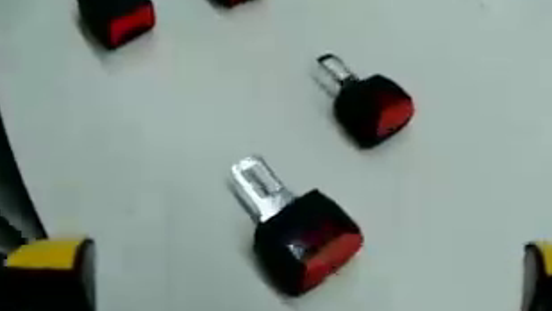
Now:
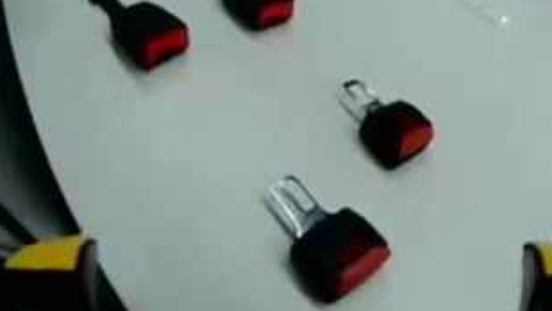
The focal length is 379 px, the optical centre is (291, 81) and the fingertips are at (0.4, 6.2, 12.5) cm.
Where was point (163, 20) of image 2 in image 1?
out of view
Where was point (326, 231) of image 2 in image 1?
[292, 216]
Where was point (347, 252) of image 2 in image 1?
[315, 239]
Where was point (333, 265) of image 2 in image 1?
[299, 253]
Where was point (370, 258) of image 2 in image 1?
[341, 245]
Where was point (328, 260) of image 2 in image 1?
[295, 247]
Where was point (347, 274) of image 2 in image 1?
[315, 263]
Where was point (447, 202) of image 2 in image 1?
[427, 183]
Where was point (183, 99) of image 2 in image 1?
[149, 79]
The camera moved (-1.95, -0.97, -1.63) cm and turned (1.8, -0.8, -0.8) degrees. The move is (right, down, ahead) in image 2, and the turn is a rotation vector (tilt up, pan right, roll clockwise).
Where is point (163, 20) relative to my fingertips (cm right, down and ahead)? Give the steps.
Match in image 1: out of view, so can't triangulate
Depth: about 32.1 cm
Right of the camera: about -11.4 cm
Down from the camera: about -5.5 cm
Offset = (right, down, depth) - fingertips = (-11.4, -5.5, 32.1) - (0.4, 6.2, 12.5) = (-11.8, -11.7, 19.6) cm
Between the fingers? no
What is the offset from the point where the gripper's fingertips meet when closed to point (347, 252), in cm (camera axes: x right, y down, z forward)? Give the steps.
Match in image 1: (315, 239)
Lens distortion: too large to triangulate
Depth: about 20.6 cm
Right of the camera: about 3.3 cm
Down from the camera: about 10.1 cm
Offset = (right, down, depth) - fingertips = (3.3, 10.1, 20.6) - (0.4, 6.2, 12.5) = (2.9, 3.9, 8.1) cm
Between the fingers? no
